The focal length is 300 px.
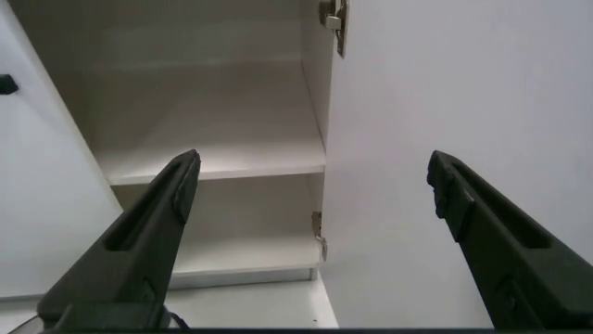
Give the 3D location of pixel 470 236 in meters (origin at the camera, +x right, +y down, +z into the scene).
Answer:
(0.056, 0.021, 0.095)

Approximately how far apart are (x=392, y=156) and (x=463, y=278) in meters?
0.116

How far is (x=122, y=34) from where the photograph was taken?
737 millimetres

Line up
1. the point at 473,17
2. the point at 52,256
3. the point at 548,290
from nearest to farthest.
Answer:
the point at 548,290 → the point at 473,17 → the point at 52,256

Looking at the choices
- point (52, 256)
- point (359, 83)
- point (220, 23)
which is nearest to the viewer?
point (359, 83)

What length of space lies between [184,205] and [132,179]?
1.474 ft

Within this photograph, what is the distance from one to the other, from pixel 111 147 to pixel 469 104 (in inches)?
22.80

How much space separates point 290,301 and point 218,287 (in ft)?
0.618

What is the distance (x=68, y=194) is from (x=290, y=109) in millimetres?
422

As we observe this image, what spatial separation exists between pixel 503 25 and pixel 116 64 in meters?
0.873

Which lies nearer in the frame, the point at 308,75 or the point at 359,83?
the point at 359,83

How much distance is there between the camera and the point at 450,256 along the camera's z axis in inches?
8.35

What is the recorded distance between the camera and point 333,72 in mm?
398

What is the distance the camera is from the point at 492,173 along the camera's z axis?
16.4 centimetres

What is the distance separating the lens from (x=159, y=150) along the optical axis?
1.790 ft

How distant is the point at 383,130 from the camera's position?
11.23 inches

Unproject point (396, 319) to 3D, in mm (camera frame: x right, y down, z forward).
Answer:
(109, 160, 321)

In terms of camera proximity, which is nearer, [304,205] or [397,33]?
[397,33]

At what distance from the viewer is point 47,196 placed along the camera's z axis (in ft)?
1.613

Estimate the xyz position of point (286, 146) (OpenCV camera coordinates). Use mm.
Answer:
(-12, -41, 544)

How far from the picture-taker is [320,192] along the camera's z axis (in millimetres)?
623

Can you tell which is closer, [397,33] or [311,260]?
[397,33]

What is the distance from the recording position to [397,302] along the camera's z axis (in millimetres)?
310
